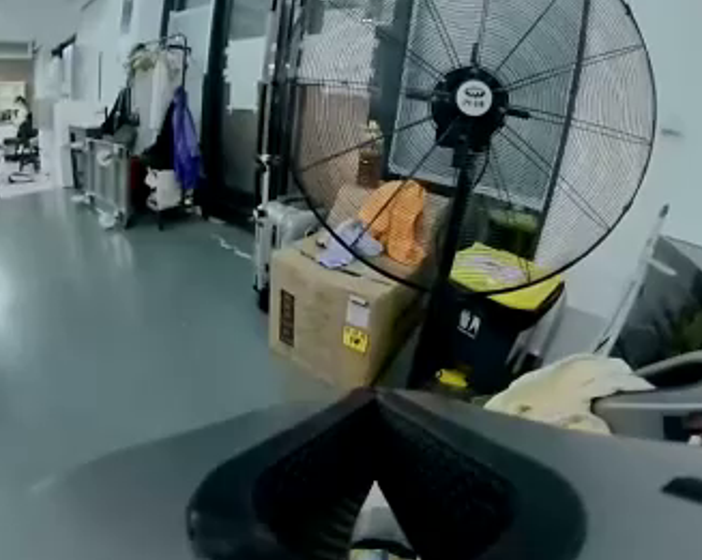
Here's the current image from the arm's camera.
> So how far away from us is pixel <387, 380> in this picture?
4.4 feet
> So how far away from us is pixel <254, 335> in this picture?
4.9 feet
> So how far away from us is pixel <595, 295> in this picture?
3.7 feet
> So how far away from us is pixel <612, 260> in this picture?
3.5 feet
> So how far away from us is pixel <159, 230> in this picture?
7.8 feet
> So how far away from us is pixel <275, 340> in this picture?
4.5 feet
